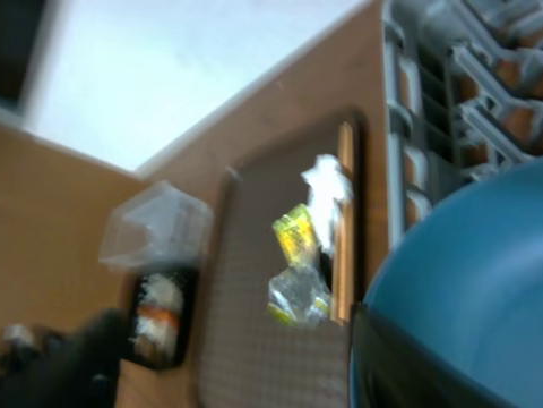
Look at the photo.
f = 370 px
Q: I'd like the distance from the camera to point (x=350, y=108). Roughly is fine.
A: 49 centimeters
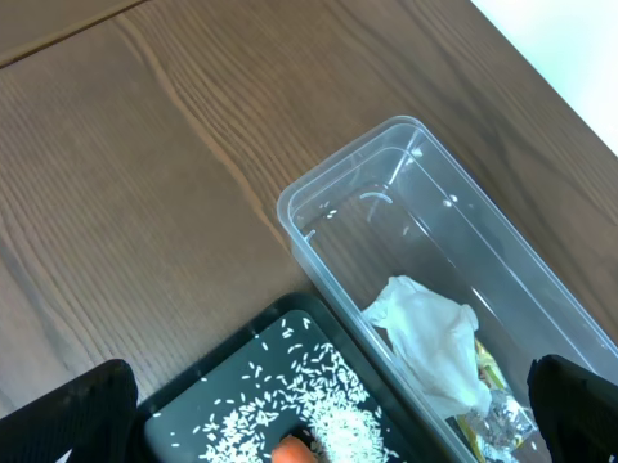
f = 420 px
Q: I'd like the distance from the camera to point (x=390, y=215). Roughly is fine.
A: 40 centimeters
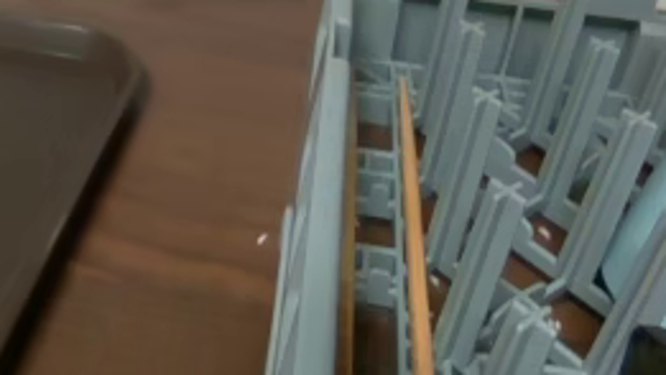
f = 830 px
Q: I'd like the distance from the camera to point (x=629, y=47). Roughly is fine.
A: 47 centimeters
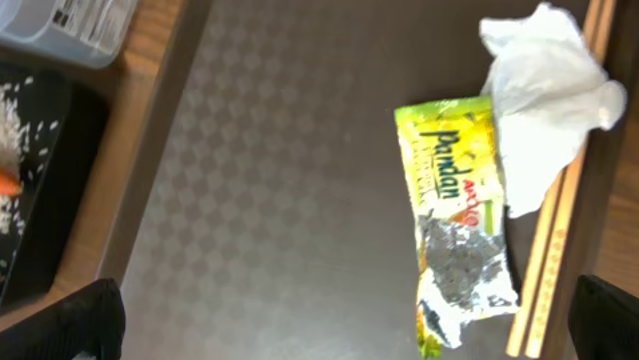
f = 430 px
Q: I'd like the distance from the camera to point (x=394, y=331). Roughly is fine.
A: 26 centimeters
